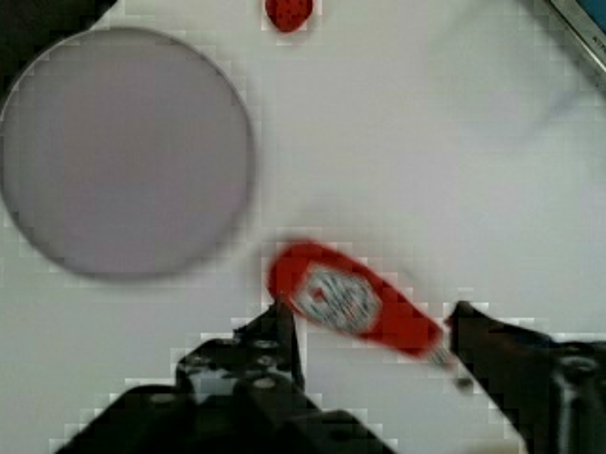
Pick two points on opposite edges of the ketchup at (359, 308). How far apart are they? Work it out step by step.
Actual size ≈ 6.3 cm
Edges: (348, 335), (375, 273)
Size in the image = √((375 − 348)² + (335 − 273)²) = 68 px
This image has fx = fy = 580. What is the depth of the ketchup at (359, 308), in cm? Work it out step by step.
Depth = focal length × actual size ÷ size in the image = 580 × 6.3 ÷ 68 = 53.7 cm
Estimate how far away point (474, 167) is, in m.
0.56
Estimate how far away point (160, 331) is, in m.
0.55
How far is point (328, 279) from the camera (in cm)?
54.2
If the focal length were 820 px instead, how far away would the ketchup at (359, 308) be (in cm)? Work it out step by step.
Depth = focal length × actual size ÷ size in the image = 820 × 6.3 ÷ 68 = 76.0 cm
